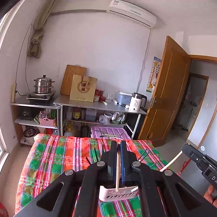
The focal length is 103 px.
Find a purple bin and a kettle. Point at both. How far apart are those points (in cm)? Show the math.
Purple bin: at (110, 132), depth ~ 148.5 cm
Kettle: at (137, 102), depth ~ 128.8 cm
Offset across the image ~ 53.5 cm
Depth offset = 148.5 - 128.8 = 19.7 cm
Total distance = sqrt(offset across the image**2 + depth offset**2) = sqrt(53.5**2 + 19.7**2) = 57.0 cm
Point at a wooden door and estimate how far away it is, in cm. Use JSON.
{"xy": [167, 100], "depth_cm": 150.3}
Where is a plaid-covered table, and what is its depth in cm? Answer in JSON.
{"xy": [54, 158], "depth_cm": 37.9}
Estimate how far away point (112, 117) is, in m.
1.613
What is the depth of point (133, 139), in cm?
155.1
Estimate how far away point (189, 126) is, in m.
3.391
